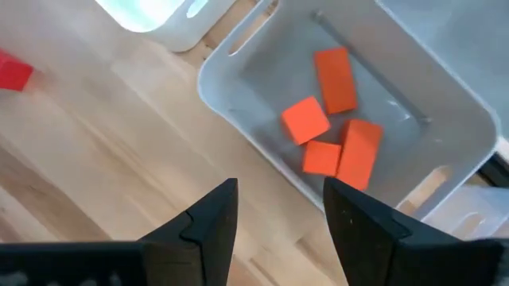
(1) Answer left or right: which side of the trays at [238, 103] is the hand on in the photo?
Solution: Right.
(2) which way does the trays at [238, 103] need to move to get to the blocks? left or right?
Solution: Right.
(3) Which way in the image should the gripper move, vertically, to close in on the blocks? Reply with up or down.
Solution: Up.
